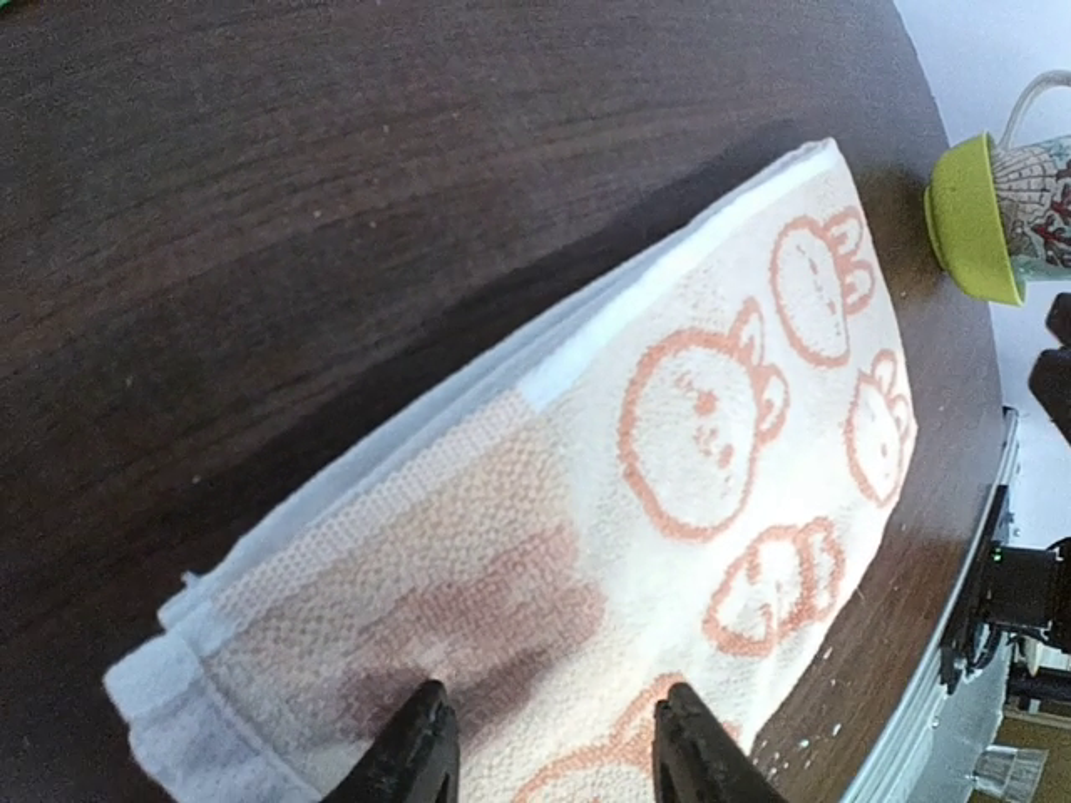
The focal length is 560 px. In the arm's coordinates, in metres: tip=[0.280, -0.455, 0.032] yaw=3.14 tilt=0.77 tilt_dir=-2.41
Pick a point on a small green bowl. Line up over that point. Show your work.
Small green bowl: at (964, 226)
Going straight down, the gripper lands at: (528, 693)
Gap right in the image ≈ 0.271 m
Gap up in the image ≈ 0.169 m
Image right, in the arm's axes = (cos(yaw), sin(yaw)) = (cos(3.14), sin(3.14)) = (-1.000, 0.002)
Image up, in the arm's axes = (-sin(yaw), cos(yaw)) = (-0.002, -1.000)
Move = gap right · image right + gap up · image up = 0.271 · (-1.000, 0.002) + 0.169 · (-0.002, -1.000) = (-0.271, -0.168) m
New position = tip + move = (0.280, -0.455) + (-0.271, -0.168) = (0.009, -0.623) m
Length of the move = √((-0.271)² + (-0.168)²) = 0.319 m
Lined up before the move (within 0.02 m)? 0.319 ≥ 0.02, so no
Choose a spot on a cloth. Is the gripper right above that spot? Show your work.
Cloth: at (641, 501)
Going straight down, the gripper lands at: (528, 693)
Gap right in the image ≈ 0.027 m
Gap up in the image ≈ 0.037 m
Image right, in the arm's axes = (cos(yaw), sin(yaw)) = (cos(3.14), sin(3.14)) = (-1.000, 0.002)
Image up, in the arm's axes = (-sin(yaw), cos(yaw)) = (-0.002, -1.000)
Move = gap right · image right + gap up · image up = 0.027 · (-1.000, 0.002) + 0.037 · (-0.002, -1.000) = (-0.027, -0.037) m
New position = tip + move = (0.280, -0.455) + (-0.027, -0.037) = (0.253, -0.492) m
Length of the move = √((-0.027)² + (-0.037)²) = 0.046 m
Lined up (within 0.02 m)? 0.046 ≥ 0.02, so no
